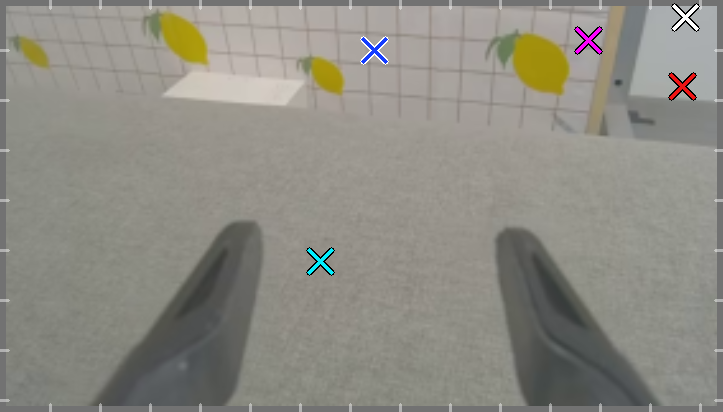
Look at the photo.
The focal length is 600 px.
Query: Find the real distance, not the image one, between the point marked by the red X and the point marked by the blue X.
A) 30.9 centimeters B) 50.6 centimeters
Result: B) 50.6 centimeters
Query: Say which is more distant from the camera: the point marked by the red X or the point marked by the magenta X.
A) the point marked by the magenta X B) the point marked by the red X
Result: B) the point marked by the red X
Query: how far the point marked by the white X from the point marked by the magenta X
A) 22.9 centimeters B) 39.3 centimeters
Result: A) 22.9 centimeters
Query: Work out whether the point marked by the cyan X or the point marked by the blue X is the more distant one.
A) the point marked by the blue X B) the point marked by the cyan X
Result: A) the point marked by the blue X
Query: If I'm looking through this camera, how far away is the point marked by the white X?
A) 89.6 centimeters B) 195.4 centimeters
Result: A) 89.6 centimeters
